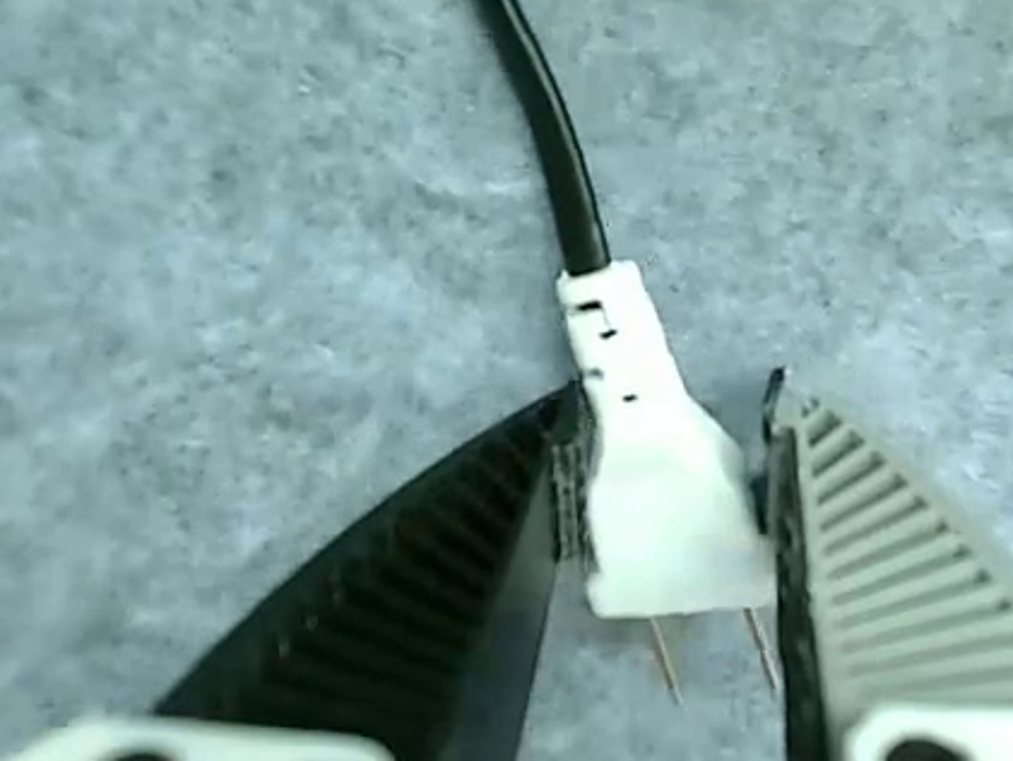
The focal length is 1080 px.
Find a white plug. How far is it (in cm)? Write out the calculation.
Position in the image: (679, 547)
Edges: (654, 305), (683, 612)
Size in pixels = sqrt((683 - 654)^2 + (612 - 305)^2) = 308 px
Actual size: about 3.6 cm
Depth = focal length * actual size / size in pixels = 1080 * 3.6 / 308 = 12.6 cm
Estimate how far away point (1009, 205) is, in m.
0.136
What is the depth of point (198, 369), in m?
0.129
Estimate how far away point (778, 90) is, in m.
0.127
